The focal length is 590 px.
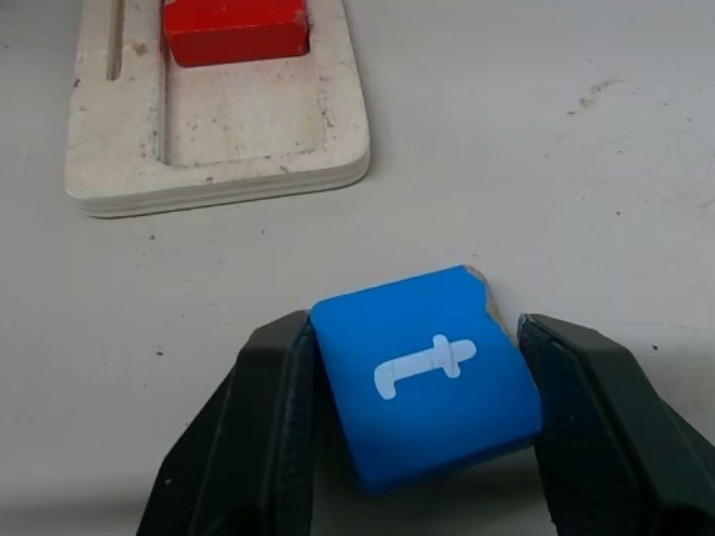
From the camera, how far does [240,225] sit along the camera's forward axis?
112 millimetres

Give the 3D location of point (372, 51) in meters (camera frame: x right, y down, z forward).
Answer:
(0.003, -0.051, 0.137)

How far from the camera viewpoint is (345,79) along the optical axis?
12.5cm

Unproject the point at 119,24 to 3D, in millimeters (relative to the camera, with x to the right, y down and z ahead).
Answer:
(-56, -57, 136)

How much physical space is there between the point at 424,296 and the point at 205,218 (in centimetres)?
4.6

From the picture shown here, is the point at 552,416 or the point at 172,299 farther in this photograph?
the point at 172,299

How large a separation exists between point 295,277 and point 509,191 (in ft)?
0.152

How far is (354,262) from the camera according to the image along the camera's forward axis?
0.108 meters

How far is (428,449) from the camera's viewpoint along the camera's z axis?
8.2 centimetres

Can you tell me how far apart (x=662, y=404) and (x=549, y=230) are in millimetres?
51

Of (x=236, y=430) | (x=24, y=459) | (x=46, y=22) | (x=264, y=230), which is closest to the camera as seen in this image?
(x=236, y=430)

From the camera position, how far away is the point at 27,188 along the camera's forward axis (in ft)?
0.383

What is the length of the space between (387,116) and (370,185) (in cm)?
1.9

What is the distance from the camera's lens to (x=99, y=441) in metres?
0.093

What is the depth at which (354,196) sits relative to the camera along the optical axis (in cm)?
11.5

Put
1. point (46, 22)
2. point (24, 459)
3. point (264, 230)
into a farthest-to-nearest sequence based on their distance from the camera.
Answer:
point (46, 22), point (264, 230), point (24, 459)

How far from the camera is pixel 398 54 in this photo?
0.448 ft

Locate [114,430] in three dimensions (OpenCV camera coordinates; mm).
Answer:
(-39, 26, 94)

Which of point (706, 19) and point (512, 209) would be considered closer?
point (512, 209)

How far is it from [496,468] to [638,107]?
8.8 centimetres

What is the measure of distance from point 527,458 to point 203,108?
0.306 feet

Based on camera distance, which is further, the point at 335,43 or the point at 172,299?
the point at 335,43

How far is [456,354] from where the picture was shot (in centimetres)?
9.0
